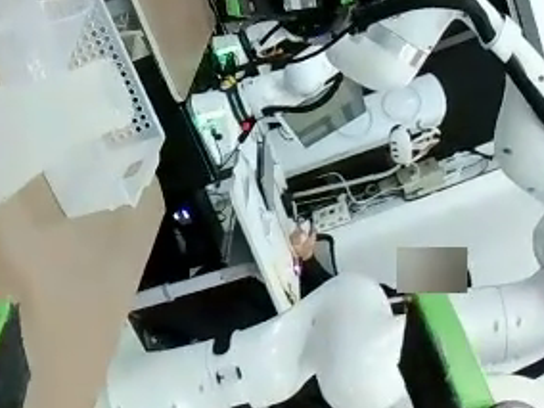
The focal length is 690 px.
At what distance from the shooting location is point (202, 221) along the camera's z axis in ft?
9.272

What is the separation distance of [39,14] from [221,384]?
530 millimetres

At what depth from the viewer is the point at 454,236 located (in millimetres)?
4446

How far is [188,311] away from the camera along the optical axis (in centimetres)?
254.7

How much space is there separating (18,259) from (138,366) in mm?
419

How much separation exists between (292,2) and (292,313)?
45.8 cm

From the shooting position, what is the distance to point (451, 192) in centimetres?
490.9

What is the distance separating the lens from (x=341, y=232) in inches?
199.05

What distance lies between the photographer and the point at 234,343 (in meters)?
0.913

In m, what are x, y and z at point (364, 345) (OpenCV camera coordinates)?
(0.113, 0.172, 0.822)

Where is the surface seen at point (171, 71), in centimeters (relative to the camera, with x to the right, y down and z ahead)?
(-27.5, -36.1, 186.4)

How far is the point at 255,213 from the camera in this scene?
7.260ft

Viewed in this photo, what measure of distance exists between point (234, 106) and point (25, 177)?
1.622m

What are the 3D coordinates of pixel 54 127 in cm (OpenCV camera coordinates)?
(-13.6, -4.7, 41.9)

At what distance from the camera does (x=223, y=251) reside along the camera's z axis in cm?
257.0

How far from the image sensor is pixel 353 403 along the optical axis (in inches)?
32.26
